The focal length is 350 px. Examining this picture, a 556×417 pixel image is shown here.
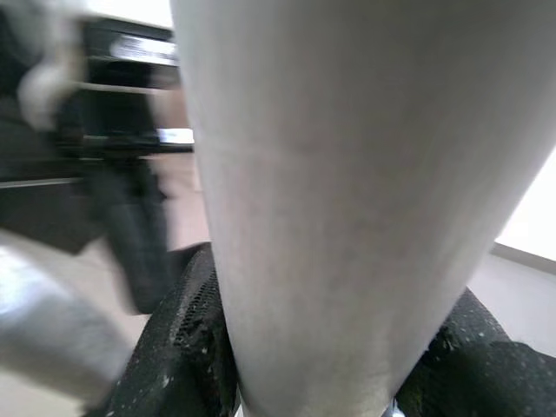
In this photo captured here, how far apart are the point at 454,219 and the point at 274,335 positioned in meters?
0.032

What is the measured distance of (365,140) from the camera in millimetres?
43

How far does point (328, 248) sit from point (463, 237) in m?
0.020

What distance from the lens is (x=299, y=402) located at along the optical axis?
0.206ft

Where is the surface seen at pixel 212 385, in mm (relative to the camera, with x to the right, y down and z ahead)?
(-11, 29, 60)

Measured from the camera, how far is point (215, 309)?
0.216 ft

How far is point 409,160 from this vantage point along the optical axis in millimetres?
44

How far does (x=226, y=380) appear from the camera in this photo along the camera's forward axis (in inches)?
2.57

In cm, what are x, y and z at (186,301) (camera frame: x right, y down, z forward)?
(-1.7, 1.7, 6.7)

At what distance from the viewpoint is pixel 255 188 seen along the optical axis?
51 millimetres

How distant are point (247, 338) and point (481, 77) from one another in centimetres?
5.0

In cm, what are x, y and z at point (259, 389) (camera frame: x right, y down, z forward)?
(-0.3, 3.3, 6.6)

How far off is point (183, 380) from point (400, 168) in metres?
0.045

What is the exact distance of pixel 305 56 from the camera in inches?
1.58

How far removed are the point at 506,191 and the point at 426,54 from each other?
0.024 m

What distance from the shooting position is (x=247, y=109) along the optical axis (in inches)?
1.78

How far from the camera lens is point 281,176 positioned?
0.048 meters
